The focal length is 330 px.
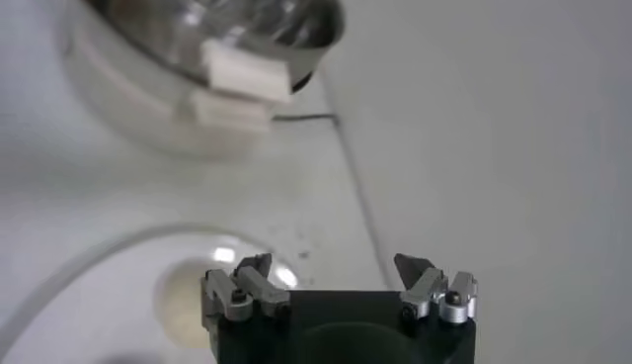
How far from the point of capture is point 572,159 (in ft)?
1.176

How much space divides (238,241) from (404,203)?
0.985ft

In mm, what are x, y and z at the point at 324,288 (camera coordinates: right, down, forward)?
(6, 133, 425)

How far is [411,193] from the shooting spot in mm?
551

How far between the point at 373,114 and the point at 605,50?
1.160ft

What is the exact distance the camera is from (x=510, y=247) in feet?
1.330

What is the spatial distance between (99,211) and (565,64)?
0.537 metres

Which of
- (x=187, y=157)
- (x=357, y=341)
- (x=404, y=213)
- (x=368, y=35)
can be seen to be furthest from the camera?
(x=368, y=35)

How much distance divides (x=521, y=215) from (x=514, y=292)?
94 millimetres

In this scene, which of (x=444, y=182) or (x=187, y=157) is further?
(x=444, y=182)

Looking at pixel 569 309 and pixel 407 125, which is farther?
pixel 407 125

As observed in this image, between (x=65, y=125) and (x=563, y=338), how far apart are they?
583mm

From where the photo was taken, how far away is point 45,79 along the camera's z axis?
35.5cm

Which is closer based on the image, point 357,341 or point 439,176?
point 357,341

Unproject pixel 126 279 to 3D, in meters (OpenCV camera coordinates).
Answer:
(-0.184, 0.089, 0.310)

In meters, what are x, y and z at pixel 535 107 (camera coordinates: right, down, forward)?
(0.264, -0.096, 0.397)

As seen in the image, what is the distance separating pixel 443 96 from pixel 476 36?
9.3 cm

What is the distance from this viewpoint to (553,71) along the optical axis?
38.5 centimetres

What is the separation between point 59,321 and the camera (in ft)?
0.876

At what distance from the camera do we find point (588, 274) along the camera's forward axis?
0.337 metres

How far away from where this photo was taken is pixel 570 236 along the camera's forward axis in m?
0.353

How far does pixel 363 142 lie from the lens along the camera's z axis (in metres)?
0.608

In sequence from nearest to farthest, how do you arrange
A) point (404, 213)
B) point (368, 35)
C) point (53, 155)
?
1. point (53, 155)
2. point (404, 213)
3. point (368, 35)
